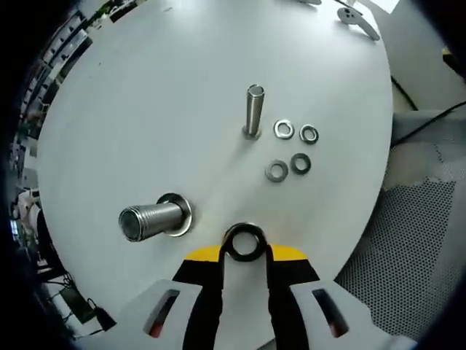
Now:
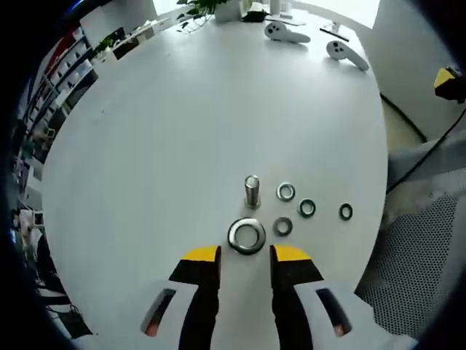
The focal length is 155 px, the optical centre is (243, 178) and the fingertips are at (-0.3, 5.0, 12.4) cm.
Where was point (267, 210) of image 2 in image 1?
[264, 148]
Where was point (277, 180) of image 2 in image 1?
[275, 117]
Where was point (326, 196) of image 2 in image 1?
[327, 142]
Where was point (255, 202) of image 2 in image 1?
[256, 130]
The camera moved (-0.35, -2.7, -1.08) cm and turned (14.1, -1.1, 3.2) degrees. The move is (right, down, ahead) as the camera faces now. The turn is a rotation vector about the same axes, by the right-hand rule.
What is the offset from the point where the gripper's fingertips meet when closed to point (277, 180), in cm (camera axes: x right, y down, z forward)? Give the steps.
In image 1: (275, 117)
Lens distortion: too large to triangulate
Depth by eye ≈ 16.1 cm
Right of the camera = (x - centre x) × depth / focal length = (277 - 243) × 16.1 / 155 = 3.5 cm
Down from the camera = (y - centre y) × depth / focal length = (180 - 178) × 16.1 / 155 = 0.2 cm
Offset = (right, down, depth) - fingertips = (3.5, 0.2, 16.1) - (-0.3, 5.0, 12.4) = (3.8, -4.8, 3.7) cm
Would the fingertips close on that exact spot? no
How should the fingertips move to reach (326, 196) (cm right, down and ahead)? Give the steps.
In image 1: (327, 142)
Lens distortion: too large to triangulate
Depth by eye ≈ 15.1 cm
Right of the camera ≈ 9.1 cm
Down from the camera ≈ 2.0 cm
Offset = (right, down, depth) - fingertips = (9.1, 2.0, 15.1) - (-0.3, 5.0, 12.4) = (9.4, -3.0, 2.7) cm
Would the fingertips close on that exact spot? no
